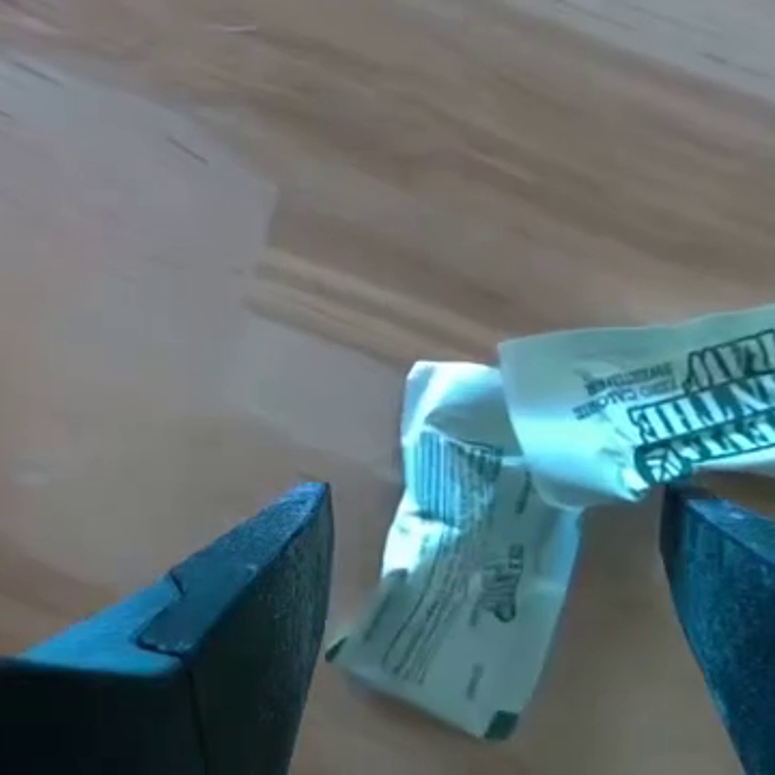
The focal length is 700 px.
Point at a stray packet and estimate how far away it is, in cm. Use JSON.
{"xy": [444, 644], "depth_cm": 11.6}
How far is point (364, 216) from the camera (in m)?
0.11
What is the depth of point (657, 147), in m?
0.11
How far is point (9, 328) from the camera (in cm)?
12.0
